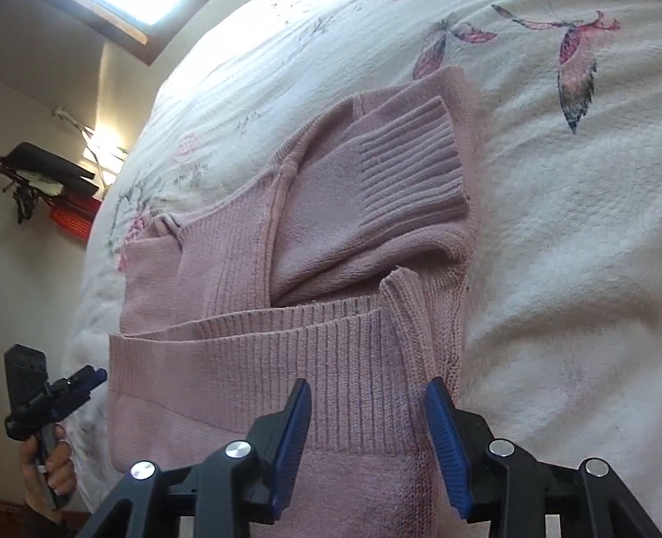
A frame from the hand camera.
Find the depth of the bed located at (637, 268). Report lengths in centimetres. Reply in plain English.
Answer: Close to 9.5 cm.
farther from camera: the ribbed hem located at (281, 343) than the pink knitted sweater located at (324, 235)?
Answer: No.
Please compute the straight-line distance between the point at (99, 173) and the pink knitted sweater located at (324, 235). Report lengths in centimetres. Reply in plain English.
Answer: Close to 283.5 cm.
